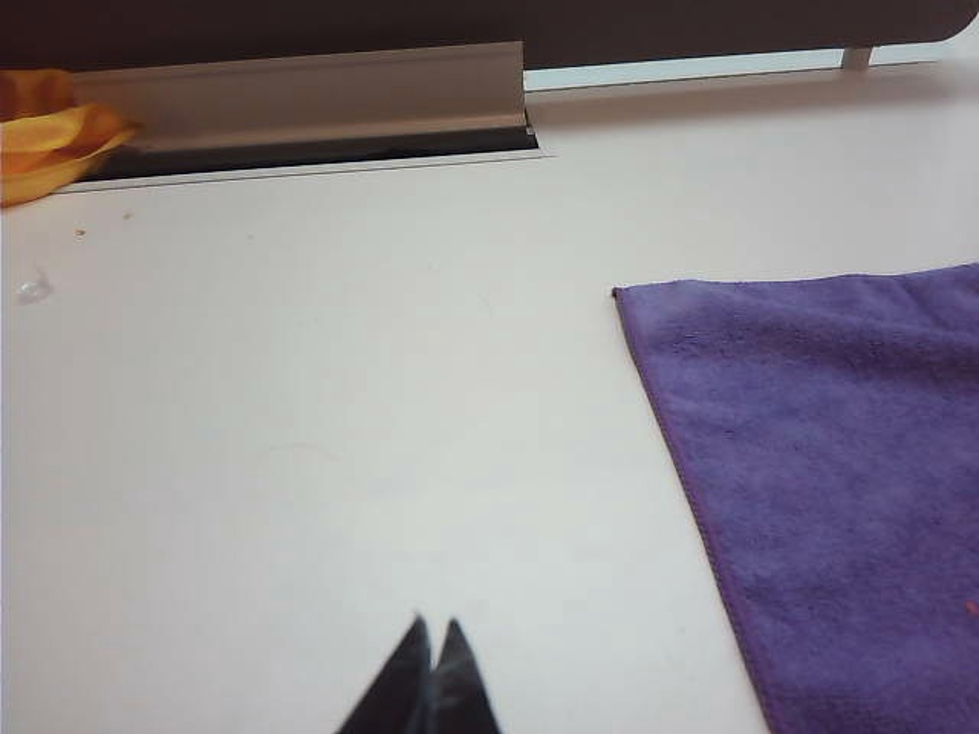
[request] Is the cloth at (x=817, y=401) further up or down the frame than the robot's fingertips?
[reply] up
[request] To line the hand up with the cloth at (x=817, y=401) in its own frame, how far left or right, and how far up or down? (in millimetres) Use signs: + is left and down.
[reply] (-134, 67)
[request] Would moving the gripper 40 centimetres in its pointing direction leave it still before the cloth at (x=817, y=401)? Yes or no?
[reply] no
